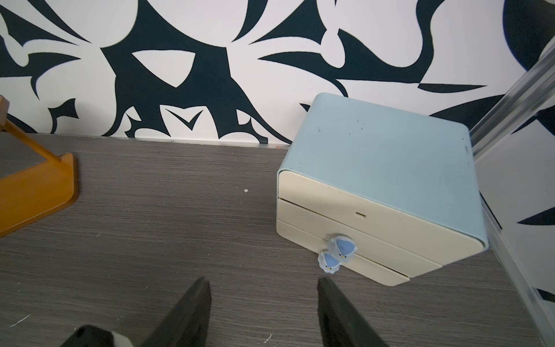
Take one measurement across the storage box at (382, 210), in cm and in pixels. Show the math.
Real span ≈ 20.5 cm
Edges: (367, 276), (405, 111)
Span in the image = √((405 − 367)² + (276 − 111)²) = 169 px
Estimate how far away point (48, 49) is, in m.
0.349
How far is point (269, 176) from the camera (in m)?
0.383
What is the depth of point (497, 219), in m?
0.360
